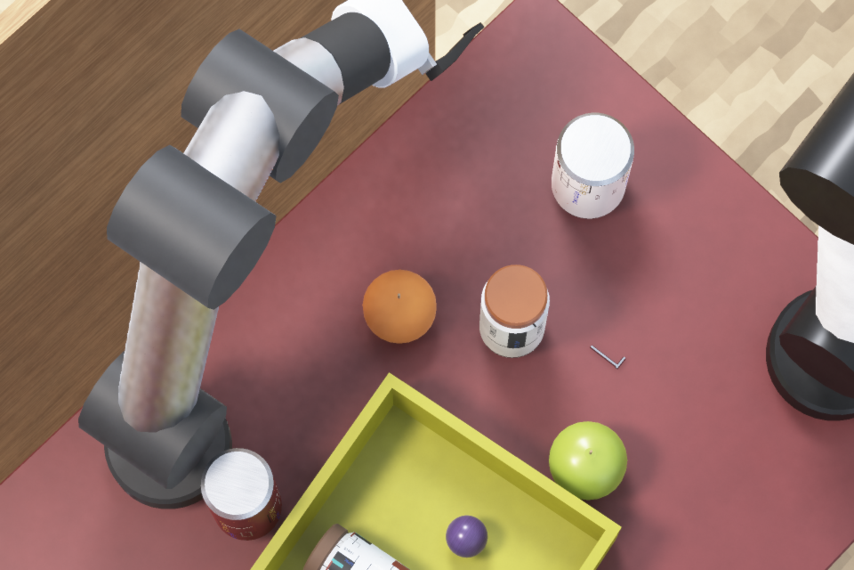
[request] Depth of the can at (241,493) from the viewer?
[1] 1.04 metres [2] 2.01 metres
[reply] 2
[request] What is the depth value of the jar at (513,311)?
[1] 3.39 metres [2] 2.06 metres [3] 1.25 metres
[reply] 2
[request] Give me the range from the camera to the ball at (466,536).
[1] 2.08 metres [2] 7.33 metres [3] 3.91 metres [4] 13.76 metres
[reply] 1
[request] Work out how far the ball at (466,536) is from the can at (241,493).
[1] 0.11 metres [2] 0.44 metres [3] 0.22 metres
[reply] 3
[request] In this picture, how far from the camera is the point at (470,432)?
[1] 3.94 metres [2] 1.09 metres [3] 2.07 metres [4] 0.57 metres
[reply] 3
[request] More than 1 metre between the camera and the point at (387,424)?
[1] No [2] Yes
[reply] 2
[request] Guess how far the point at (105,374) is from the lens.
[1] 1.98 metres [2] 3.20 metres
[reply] 1
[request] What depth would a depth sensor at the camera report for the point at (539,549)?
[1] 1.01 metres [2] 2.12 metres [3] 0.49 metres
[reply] 2
